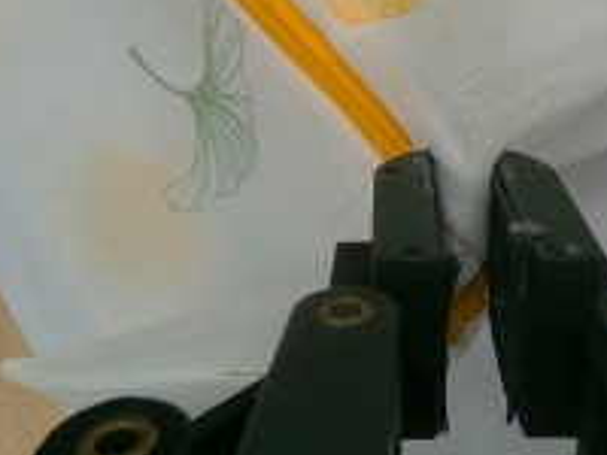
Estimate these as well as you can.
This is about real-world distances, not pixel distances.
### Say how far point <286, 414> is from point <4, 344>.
17.4 centimeters

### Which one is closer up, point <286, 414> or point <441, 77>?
point <286, 414>

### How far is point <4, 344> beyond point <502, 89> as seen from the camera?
9.9 centimeters

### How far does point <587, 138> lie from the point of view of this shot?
12.3 centimeters

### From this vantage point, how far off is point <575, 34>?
11.9 centimeters

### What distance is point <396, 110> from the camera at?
12.4 centimeters

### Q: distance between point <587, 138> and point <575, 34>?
2.0 centimeters

